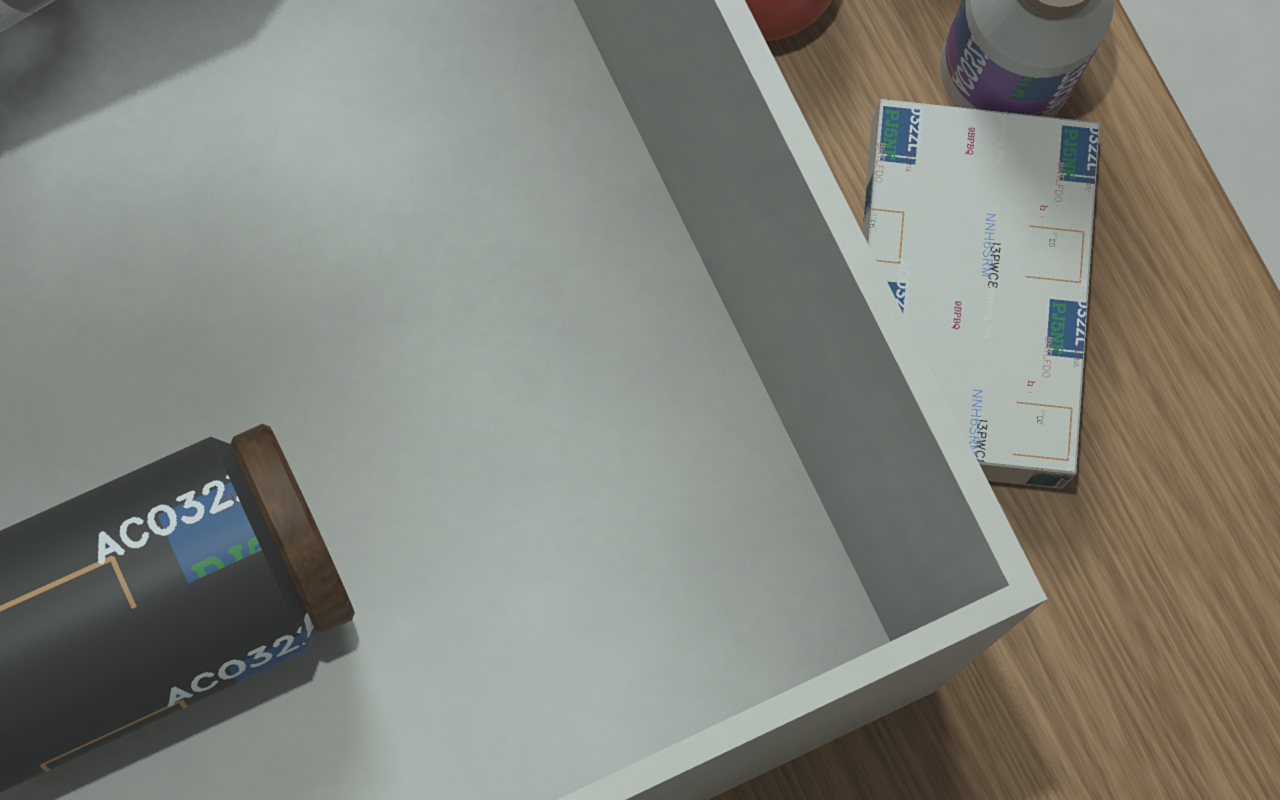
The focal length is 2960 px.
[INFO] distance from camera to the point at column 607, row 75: 1108 mm
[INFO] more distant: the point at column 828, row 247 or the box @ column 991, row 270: the box @ column 991, row 270
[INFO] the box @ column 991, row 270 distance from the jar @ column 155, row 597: 323 mm
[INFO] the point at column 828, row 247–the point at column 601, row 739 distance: 248 mm
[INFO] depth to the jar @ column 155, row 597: 977 mm
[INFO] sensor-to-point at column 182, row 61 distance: 1102 mm
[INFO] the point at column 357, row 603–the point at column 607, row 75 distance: 219 mm
